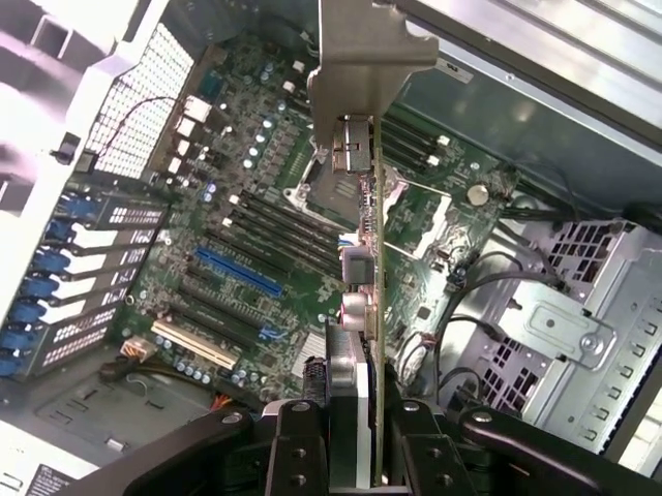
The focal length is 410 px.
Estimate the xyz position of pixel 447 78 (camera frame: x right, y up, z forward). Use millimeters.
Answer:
(82, 122, 282)

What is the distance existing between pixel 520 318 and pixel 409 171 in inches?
6.38

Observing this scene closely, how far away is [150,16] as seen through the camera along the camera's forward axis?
24.7 centimetres

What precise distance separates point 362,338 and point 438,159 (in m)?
0.269

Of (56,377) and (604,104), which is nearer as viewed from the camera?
(604,104)

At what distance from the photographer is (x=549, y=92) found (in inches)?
9.20

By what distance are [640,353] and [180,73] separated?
0.427m

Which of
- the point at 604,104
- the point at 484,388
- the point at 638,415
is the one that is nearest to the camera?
the point at 604,104

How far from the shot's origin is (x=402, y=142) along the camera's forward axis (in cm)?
37.8

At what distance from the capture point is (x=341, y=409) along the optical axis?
0.356ft

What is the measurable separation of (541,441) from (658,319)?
300 mm

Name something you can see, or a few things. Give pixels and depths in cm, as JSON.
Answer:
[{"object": "drive cage", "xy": [559, 309], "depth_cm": 30.8}, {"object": "motherboard", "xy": [248, 239], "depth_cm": 38.7}, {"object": "gpu", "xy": [365, 258], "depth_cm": 13.0}]

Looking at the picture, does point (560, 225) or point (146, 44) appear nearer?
point (146, 44)

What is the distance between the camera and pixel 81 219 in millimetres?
280

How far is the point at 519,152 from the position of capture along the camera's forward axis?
13.50 inches

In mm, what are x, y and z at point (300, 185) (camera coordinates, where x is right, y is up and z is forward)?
(-28, 63, 381)

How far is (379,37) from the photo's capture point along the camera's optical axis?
87 millimetres

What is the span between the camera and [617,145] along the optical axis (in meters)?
0.239
